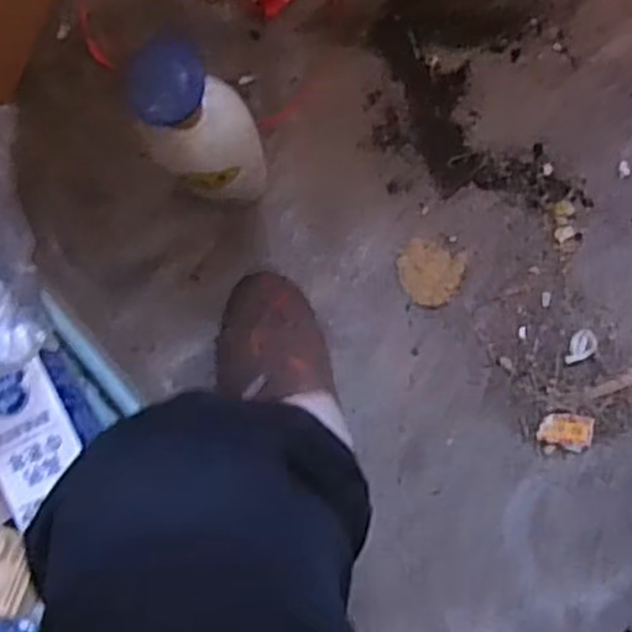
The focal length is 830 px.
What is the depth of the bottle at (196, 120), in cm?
63.5
